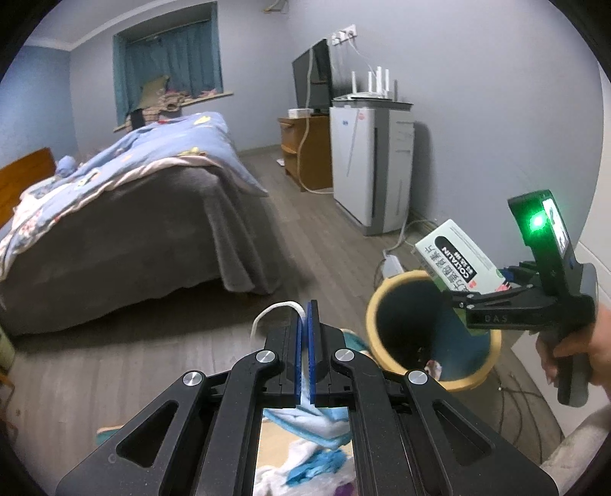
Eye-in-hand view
(1) Is point (x=431, y=366) further away from the camera than point (x=134, y=102)? Reply YES or NO.
Solution: NO.
(2) How far off is point (x=202, y=353) from whoever took this picture, in mm? Roughly is fine.
Solution: 600 millimeters.
(3) What margin of depth does point (x=274, y=162) have over point (x=185, y=212), in mm? Roughly is fine.
Solution: 1787 millimeters.
